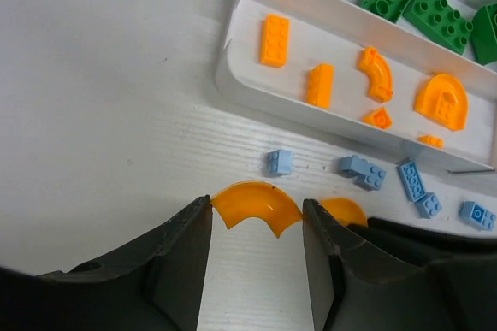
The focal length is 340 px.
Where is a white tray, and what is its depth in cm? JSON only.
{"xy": [331, 29], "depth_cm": 25.1}
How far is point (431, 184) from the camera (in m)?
0.285
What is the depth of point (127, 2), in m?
0.205
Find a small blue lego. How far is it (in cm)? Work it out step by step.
Location: (476, 215)
Opposite edges: (473, 225), (482, 207)
Apparent size = sqrt((482 - 473)^2 + (225 - 207)^2) = 20 px
Physical size ≈ 1.8 cm
Depth = focal length * physical size / apparent size = 340 * 1.8 / 20 = 30.6 cm
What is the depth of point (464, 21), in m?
0.288
